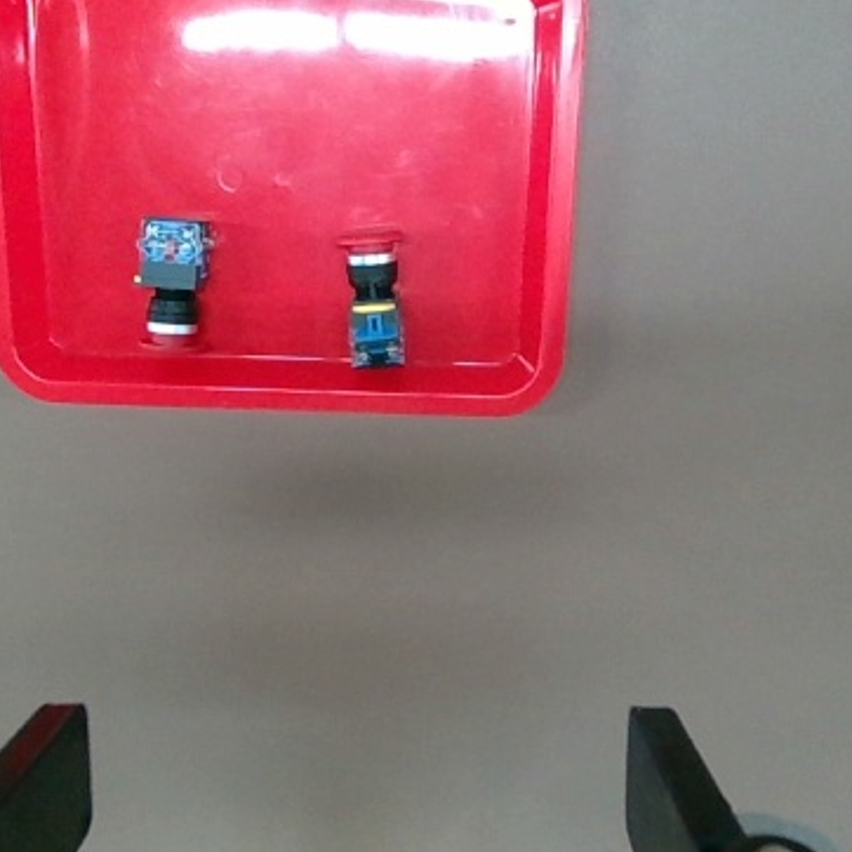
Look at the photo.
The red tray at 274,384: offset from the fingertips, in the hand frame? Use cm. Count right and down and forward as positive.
[-7.6, -2.8, 37.7]

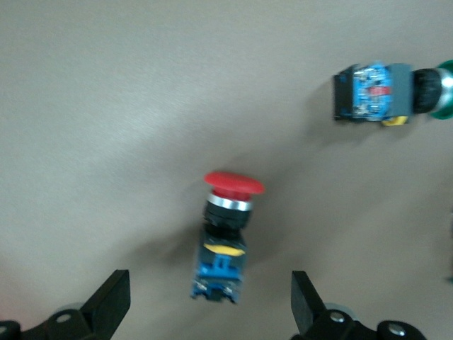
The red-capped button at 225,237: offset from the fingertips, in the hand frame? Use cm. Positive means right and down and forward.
[0.8, -2.2, 0.6]

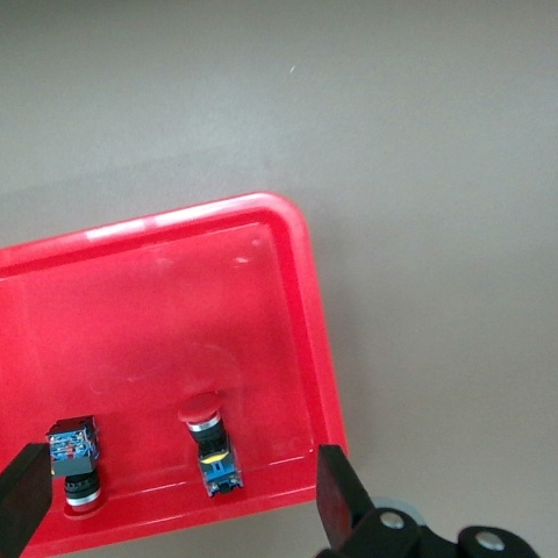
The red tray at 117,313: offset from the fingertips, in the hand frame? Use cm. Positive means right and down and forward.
[-7.1, -1.9, 21.7]

